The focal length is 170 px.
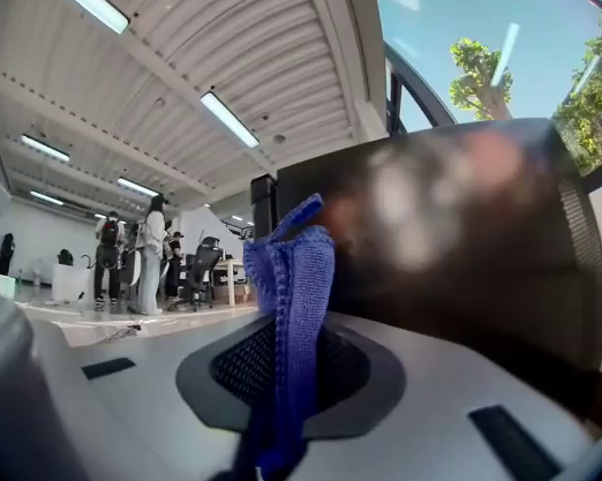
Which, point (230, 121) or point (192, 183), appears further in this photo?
point (192, 183)

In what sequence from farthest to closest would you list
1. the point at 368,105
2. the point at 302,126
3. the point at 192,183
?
1. the point at 192,183
2. the point at 302,126
3. the point at 368,105

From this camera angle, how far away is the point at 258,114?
8.262ft

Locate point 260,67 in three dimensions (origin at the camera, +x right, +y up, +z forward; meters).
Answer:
(-0.547, 2.368, 1.695)

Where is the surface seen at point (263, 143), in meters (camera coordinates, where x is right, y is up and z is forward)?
(-0.778, 2.019, 3.255)

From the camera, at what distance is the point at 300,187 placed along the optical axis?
0.16 metres

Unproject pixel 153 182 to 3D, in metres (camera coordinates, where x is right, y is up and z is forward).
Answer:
(-4.094, 1.528, 3.770)

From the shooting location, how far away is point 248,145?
279.9cm

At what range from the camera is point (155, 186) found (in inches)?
154.72

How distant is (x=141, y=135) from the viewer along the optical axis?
226.2 centimetres

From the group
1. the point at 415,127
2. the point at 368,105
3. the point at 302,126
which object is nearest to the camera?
the point at 415,127

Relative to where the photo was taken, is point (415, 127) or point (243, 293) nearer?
point (415, 127)

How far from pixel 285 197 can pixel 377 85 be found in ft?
7.83

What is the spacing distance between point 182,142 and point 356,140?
143.28 inches

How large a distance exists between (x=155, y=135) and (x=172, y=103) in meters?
0.94

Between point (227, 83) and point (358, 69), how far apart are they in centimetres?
185.6

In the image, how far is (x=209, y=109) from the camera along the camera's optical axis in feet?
6.14

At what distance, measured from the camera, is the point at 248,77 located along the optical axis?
1.82 meters

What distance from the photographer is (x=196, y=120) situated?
2351 mm

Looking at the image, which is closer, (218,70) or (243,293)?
(218,70)

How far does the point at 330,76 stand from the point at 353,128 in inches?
43.48

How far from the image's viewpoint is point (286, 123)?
111.14 inches

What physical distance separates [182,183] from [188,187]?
260 mm
